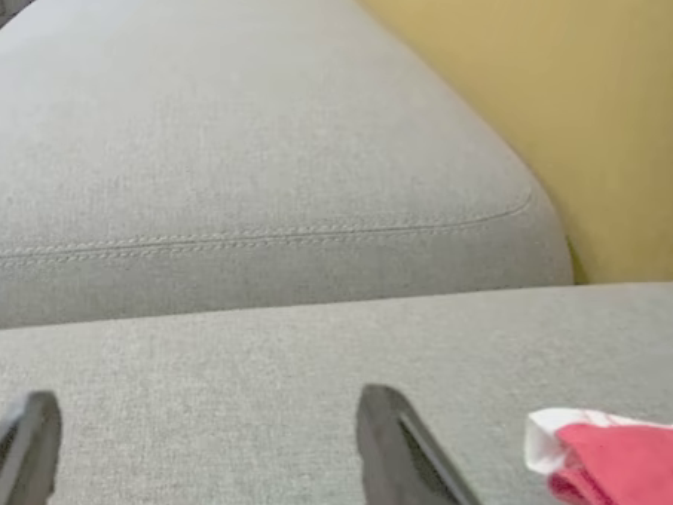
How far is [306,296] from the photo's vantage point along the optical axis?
455 millimetres

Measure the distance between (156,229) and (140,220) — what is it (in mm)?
13

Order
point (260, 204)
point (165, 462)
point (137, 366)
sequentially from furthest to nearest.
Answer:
1. point (260, 204)
2. point (137, 366)
3. point (165, 462)

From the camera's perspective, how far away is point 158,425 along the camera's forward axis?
8.80 inches

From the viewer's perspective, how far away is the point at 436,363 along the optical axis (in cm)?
27.0

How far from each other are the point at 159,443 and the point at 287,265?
0.245 meters

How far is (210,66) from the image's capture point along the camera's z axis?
0.689m

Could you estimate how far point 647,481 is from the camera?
0.155 meters

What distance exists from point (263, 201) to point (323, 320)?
176 mm

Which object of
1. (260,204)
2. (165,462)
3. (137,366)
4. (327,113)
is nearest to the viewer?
(165,462)

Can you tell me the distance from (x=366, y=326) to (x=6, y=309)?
0.247m

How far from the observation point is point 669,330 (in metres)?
0.305

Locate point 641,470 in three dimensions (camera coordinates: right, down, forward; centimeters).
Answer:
(6.2, 4.6, 16.0)

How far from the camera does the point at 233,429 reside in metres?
0.224

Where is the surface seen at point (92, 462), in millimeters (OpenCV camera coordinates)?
(-72, 62, 204)

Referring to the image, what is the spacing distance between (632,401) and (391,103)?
15.67 inches

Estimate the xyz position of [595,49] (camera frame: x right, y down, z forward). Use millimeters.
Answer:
(162, -128, 530)

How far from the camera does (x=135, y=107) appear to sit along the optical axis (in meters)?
0.577

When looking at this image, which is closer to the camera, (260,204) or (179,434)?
(179,434)

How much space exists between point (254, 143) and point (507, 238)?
6.99 inches

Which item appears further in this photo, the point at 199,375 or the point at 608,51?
the point at 608,51

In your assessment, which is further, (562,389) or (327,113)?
(327,113)

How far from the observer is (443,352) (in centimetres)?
28.0
